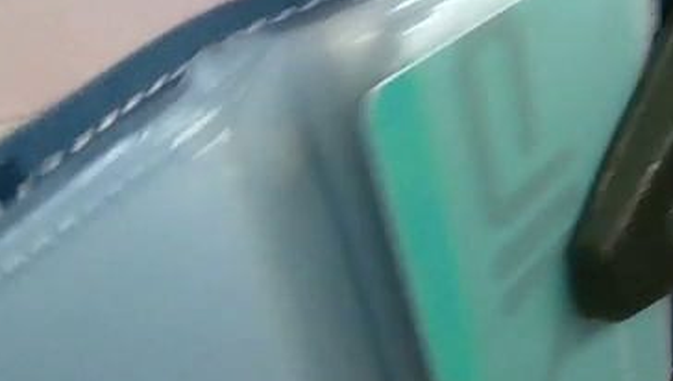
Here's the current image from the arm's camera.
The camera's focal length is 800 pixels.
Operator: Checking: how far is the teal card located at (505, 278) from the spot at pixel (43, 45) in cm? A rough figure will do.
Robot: About 74 centimeters.
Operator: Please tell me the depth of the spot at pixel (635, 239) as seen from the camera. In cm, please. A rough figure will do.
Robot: About 10 centimeters.
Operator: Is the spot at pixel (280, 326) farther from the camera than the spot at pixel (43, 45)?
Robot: No.
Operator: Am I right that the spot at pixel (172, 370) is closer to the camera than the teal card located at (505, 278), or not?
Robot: Yes.
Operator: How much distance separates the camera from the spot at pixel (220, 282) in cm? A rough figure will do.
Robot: About 7 centimeters.
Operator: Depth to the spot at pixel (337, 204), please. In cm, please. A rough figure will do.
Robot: About 8 centimeters.
